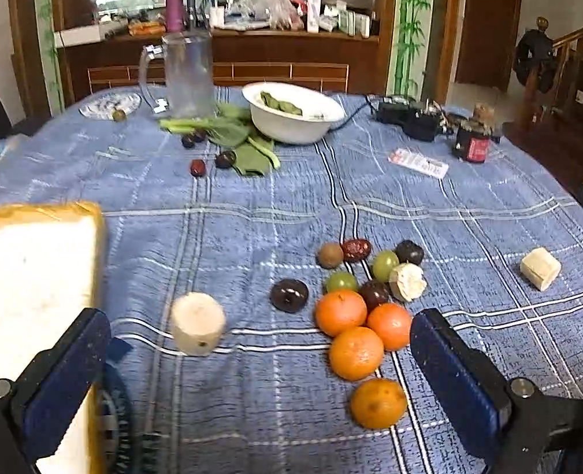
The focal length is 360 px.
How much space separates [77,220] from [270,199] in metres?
0.20

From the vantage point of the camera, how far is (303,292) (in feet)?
0.85

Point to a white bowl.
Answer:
(295, 113)

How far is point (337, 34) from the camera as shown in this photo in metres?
1.03

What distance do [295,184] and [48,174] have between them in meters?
0.32

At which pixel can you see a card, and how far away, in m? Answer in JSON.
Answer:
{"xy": [418, 165], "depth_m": 0.475}

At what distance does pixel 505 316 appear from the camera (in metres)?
0.26

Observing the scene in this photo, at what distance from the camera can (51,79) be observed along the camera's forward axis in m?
1.20

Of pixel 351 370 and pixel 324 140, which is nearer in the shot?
pixel 351 370

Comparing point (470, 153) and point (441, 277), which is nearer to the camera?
point (441, 277)

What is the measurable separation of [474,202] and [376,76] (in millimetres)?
891

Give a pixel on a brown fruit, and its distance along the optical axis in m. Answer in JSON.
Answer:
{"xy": [330, 255], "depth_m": 0.296}

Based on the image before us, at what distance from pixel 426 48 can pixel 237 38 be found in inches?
29.19

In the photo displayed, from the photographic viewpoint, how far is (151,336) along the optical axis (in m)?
0.23

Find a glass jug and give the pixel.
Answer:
(188, 75)

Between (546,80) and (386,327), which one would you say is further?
(546,80)

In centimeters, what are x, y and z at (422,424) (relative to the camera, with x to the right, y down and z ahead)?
(8.4, 12.0, 19.3)

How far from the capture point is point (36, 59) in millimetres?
1106

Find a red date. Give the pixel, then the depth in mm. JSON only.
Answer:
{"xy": [357, 250], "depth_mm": 305}

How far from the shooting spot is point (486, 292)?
287mm

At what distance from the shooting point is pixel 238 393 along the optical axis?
204 mm

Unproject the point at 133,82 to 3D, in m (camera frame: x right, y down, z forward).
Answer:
(-0.565, -0.549, 1.098)
